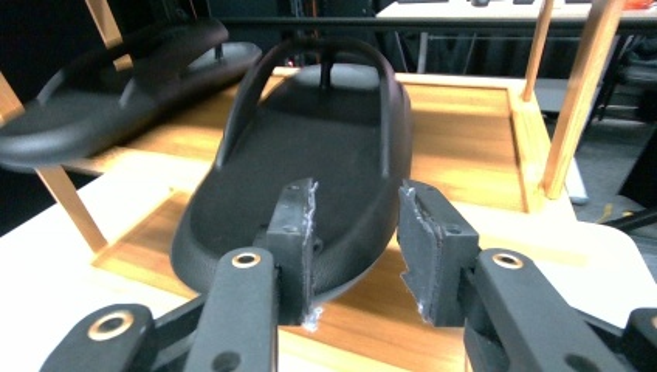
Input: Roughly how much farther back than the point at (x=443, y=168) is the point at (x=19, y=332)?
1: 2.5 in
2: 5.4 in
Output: 2: 5.4 in
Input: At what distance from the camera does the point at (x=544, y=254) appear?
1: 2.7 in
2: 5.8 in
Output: 2: 5.8 in
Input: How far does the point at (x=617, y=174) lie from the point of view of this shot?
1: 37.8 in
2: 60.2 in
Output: 2: 60.2 in
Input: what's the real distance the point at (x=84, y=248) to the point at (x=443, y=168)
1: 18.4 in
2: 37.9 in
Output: 1: 18.4 in
